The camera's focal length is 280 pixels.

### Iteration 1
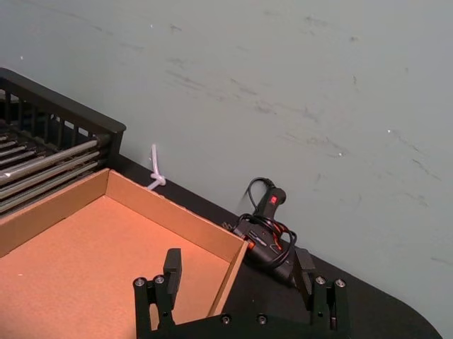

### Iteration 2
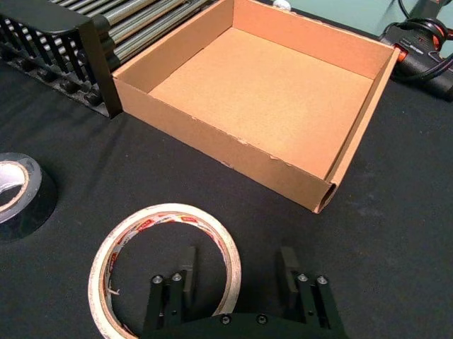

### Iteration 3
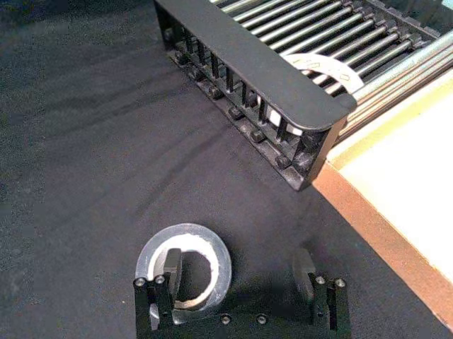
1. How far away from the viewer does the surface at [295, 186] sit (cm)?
21.8 cm.
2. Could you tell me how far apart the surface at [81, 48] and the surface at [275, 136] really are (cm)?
26.3 cm.
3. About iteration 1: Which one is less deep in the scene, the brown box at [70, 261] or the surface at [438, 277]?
The brown box at [70, 261].
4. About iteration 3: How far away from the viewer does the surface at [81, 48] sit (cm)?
32.6 cm.
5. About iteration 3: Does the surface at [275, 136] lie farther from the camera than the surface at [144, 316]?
Yep.
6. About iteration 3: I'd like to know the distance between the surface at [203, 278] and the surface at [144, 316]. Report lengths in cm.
5.5 cm.
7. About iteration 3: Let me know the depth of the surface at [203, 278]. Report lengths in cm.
18.9 cm.
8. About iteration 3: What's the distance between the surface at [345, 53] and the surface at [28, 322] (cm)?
35.2 cm.
